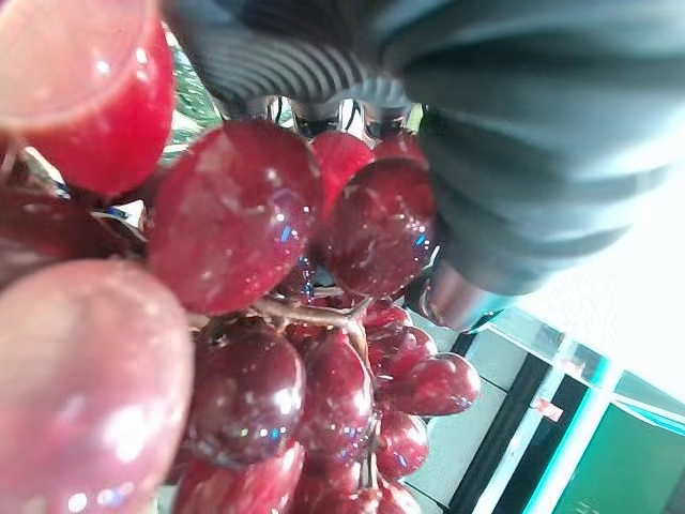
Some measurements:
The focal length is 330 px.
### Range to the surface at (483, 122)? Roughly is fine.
51mm.

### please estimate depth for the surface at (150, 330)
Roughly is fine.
64mm.

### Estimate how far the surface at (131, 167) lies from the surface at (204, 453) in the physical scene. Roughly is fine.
61mm.

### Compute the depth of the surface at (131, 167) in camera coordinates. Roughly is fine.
68mm.

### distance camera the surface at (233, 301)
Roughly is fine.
71mm.

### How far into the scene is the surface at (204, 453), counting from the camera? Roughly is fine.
70mm.

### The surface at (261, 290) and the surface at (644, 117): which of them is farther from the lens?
The surface at (261, 290).

